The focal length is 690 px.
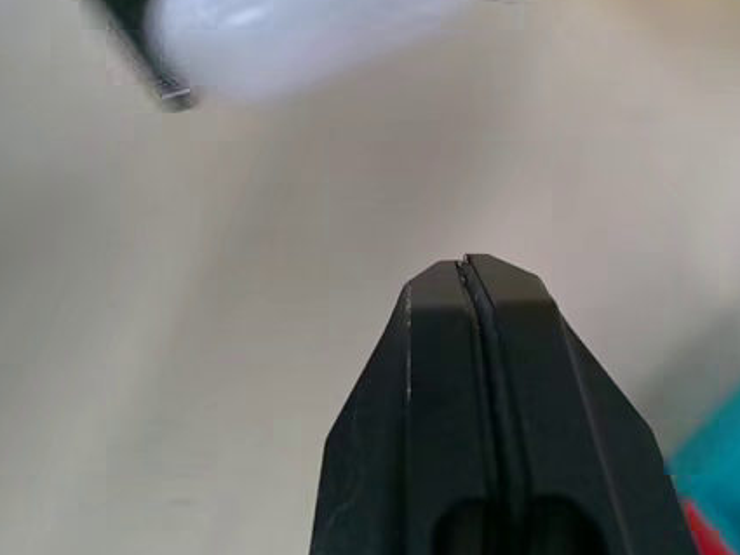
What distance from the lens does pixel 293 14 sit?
92 mm

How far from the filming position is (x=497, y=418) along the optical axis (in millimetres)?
63

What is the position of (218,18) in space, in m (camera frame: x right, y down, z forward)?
(-0.021, -0.037, 0.096)

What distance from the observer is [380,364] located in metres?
0.073

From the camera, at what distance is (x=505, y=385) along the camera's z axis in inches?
2.55

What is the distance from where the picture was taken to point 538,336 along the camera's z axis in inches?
2.73

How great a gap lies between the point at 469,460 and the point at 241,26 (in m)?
0.067

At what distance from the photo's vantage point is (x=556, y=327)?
0.071 m

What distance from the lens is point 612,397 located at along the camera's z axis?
6.7 cm

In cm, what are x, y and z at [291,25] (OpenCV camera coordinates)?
(-1.1, -3.5, 9.3)

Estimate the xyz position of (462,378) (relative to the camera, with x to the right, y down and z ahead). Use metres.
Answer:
(0.009, 0.010, 0.066)

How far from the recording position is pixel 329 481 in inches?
2.59

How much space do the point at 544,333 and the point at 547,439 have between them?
0.012 metres

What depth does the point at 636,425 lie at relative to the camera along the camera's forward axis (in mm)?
65
